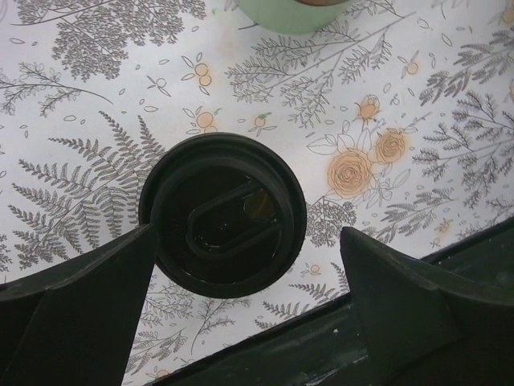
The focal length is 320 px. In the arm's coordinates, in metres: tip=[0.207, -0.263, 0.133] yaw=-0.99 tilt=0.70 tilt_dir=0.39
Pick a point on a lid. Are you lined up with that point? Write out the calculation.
Lid: at (223, 201)
Spot straight below the gripper: (245, 229)
Error right in the picture: about -0.011 m
Error up in the picture: about 0.014 m
Picture right, in the arm's axes = (cos(yaw), sin(yaw)) = (cos(-0.99), sin(-0.99)) = (0.549, -0.836)
Picture up, in the arm's axes = (-sin(yaw), cos(yaw)) = (0.836, 0.549)
Move = error right * picture right + error up * picture up = -0.011 * (0.549, -0.836) + 0.014 * (0.836, 0.549) = (0.006, 0.017) m
Goal = tip + move = (0.207, -0.263) + (0.006, 0.017) = (0.213, -0.246) m
Distance to move = sqrt(0.006^2 + 0.017^2) = 0.018 m
Lined up (within 0.02 m)? 0.018 < 0.02, so yes
